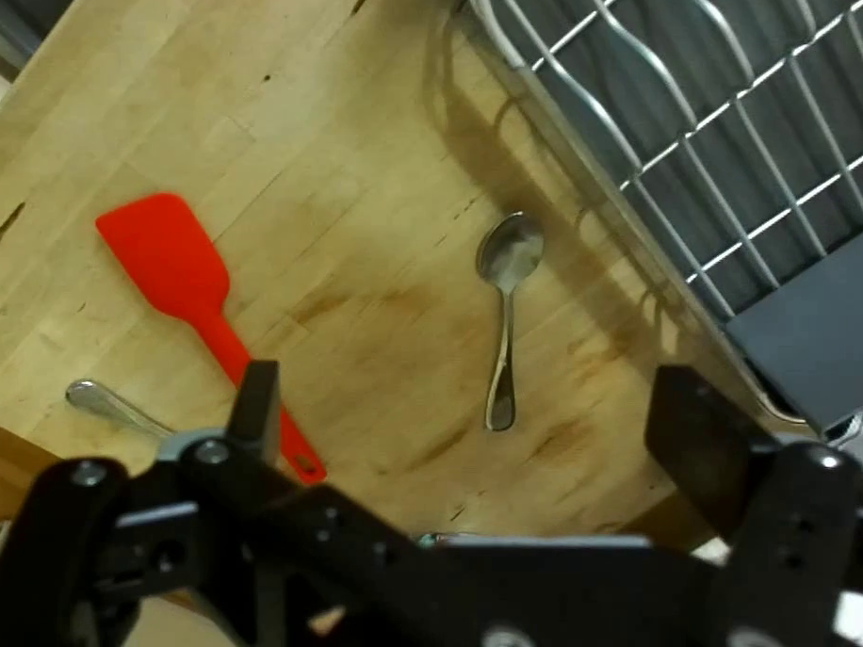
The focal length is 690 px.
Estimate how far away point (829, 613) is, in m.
0.073
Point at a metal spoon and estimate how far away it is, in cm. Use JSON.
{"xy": [93, 398], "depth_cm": 48.0}
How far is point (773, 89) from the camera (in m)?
0.361
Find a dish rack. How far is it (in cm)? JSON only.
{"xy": [734, 78], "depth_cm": 35.5}
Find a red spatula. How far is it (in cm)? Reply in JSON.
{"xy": [152, 231], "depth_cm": 41.8}
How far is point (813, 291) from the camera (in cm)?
40.6
